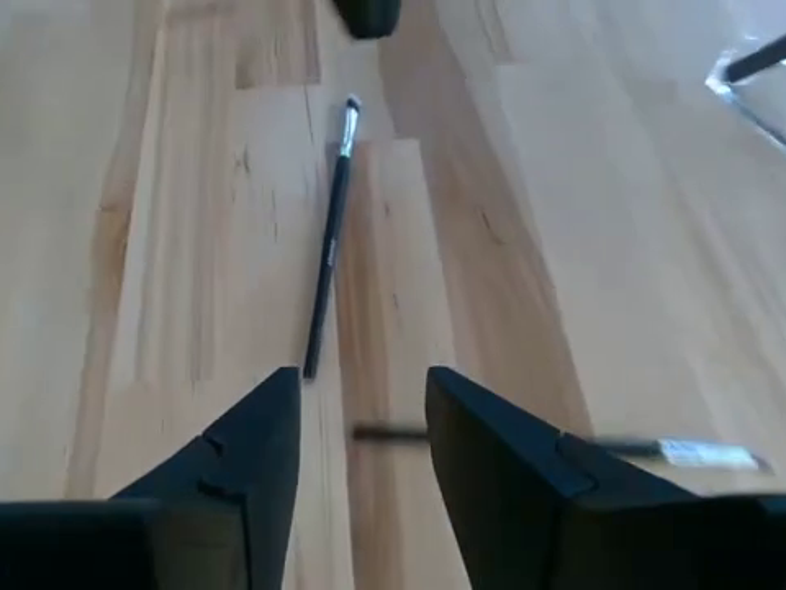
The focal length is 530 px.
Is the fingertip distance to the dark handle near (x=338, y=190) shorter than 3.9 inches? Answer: No
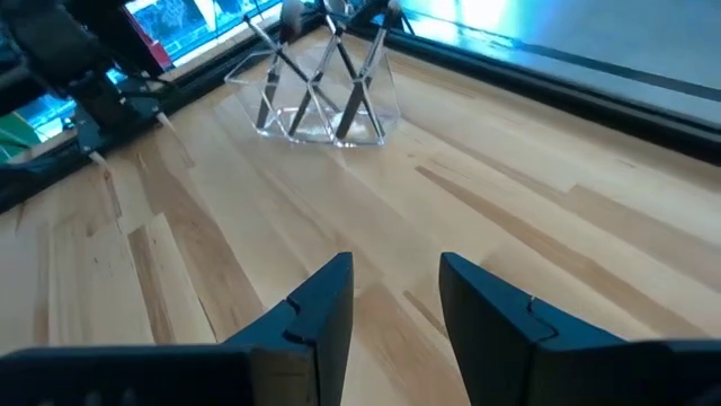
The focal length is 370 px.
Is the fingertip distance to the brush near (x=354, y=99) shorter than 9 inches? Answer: No
